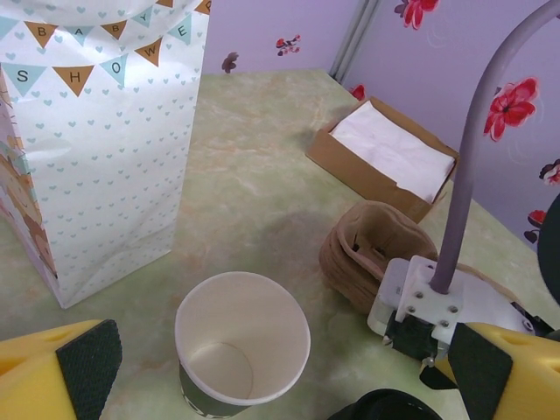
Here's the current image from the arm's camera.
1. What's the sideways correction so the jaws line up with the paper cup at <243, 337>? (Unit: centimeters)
Around 3.6 centimeters to the left.
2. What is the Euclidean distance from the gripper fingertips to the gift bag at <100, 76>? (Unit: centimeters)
16.1 centimeters from the fingertips.
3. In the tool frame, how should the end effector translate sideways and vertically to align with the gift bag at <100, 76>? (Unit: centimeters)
Go 9.8 centimeters to the left and 4.6 centimeters up.
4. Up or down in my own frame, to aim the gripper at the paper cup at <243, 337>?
Shift down.
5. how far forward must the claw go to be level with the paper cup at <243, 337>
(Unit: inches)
5.6 inches along the approach axis.
